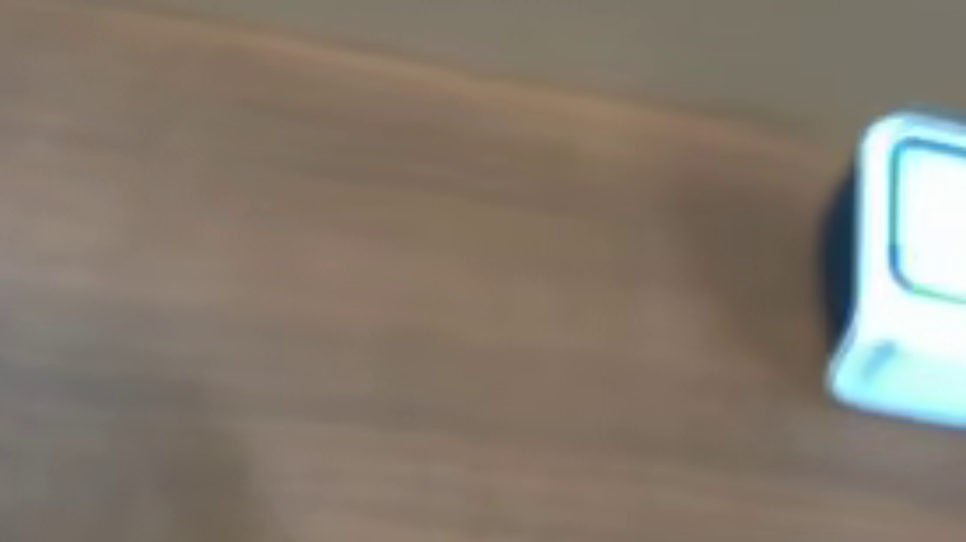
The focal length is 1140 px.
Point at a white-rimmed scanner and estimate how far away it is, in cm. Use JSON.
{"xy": [936, 250], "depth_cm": 53.0}
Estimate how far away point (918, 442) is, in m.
0.544
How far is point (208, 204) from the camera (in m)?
0.565
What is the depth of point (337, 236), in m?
0.565
